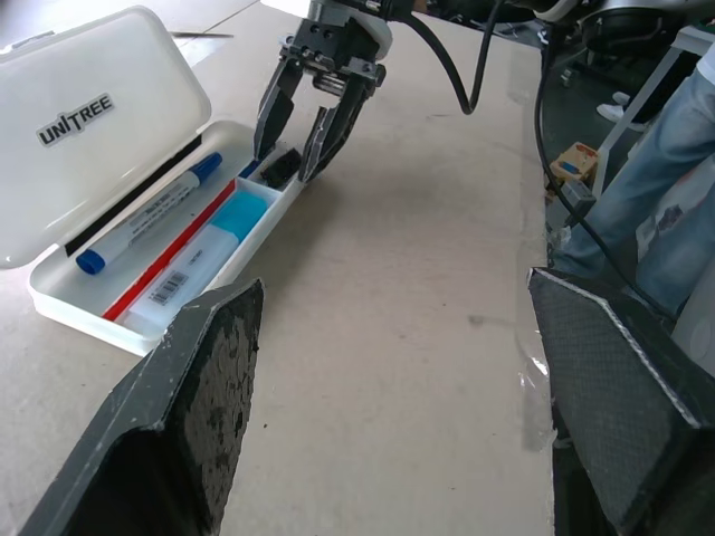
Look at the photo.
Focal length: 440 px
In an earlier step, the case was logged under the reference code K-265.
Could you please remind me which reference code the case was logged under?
It was K-265.

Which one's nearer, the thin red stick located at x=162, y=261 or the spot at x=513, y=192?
thin red stick located at x=162, y=261

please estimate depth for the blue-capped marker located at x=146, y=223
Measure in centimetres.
26.8

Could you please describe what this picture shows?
A robotic gripper reaches into an open white case holding a marker and other stationery on a pale table, with another gripper's dark jaws in the foreground and a person in jeans off to the right.

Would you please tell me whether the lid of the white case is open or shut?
The lid of the white case is open.

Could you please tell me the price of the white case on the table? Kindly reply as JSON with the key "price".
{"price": "cannot be determined from the photo"}

